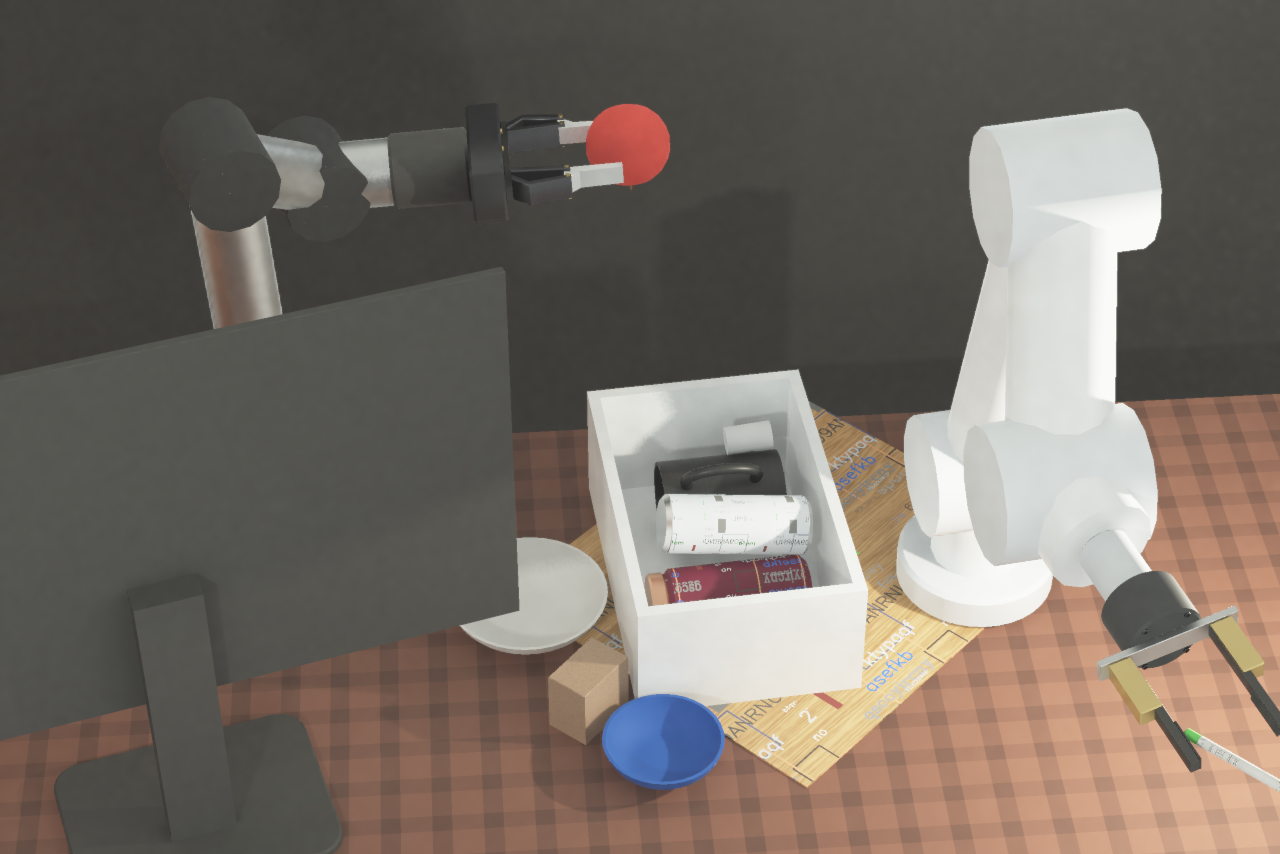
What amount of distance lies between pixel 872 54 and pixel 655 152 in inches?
18.53

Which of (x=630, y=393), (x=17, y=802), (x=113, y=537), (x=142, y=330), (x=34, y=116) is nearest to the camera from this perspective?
(x=113, y=537)

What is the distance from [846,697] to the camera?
8.121ft

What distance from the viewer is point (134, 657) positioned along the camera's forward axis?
2.231 meters

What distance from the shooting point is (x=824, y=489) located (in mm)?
2503

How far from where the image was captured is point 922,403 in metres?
3.224

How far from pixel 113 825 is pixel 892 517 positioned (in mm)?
783

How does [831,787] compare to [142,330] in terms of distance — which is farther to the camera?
[142,330]

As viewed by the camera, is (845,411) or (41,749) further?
(845,411)

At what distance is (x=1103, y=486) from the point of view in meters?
2.097

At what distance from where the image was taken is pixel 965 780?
94.63 inches

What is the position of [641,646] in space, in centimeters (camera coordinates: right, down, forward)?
(0.1, 18.8, 240.6)

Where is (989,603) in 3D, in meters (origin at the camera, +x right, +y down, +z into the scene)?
(0.314, 0.158, 2.518)

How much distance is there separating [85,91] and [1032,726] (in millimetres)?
1166

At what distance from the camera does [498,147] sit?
250.4 cm

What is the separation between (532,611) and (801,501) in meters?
0.266

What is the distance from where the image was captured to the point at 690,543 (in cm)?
248.4
